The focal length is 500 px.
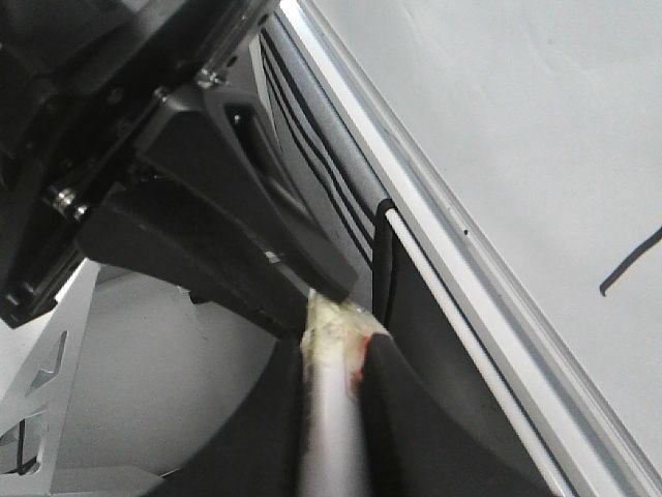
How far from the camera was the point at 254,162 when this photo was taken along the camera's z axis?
6.34 inches

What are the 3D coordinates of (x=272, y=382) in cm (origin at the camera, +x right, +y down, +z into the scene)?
(-1.1, 2.6, 9.1)

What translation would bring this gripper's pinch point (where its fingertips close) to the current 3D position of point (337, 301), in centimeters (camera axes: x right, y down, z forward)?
(0.0, -1.5, 1.8)

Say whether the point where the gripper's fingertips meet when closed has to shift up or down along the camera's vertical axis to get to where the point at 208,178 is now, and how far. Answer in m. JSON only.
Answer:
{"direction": "up", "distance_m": 0.049}

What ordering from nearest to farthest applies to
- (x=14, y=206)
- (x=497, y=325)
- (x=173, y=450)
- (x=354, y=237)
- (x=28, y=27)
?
(x=28, y=27) → (x=14, y=206) → (x=497, y=325) → (x=354, y=237) → (x=173, y=450)

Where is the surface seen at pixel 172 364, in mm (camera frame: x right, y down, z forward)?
(-373, 291, 1165)

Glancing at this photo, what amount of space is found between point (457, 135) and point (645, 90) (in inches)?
4.84

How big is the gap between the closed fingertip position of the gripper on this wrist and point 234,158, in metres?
0.070

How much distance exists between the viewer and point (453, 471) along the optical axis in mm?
65

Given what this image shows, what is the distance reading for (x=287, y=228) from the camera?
154mm

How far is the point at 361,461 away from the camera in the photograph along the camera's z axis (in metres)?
0.086

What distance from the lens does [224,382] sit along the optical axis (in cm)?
113.3

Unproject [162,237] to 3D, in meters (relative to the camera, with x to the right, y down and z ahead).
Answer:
(-0.054, 0.000, 0.160)

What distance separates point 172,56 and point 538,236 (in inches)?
6.99

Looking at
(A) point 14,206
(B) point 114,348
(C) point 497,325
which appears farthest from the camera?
(B) point 114,348

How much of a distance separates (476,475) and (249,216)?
10.4 cm

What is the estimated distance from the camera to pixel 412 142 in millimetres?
340

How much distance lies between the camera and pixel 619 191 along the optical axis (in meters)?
0.184

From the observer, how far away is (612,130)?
17.7cm

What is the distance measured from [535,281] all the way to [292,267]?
150mm

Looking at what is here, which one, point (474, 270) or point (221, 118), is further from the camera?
point (474, 270)

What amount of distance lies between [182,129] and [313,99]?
43.4 centimetres

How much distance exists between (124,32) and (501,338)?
0.250 metres

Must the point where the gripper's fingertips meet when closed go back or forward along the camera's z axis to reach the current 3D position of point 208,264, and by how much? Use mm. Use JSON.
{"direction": "forward", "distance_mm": 45}

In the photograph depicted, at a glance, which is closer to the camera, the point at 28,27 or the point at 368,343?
the point at 368,343

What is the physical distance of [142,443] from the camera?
1050mm
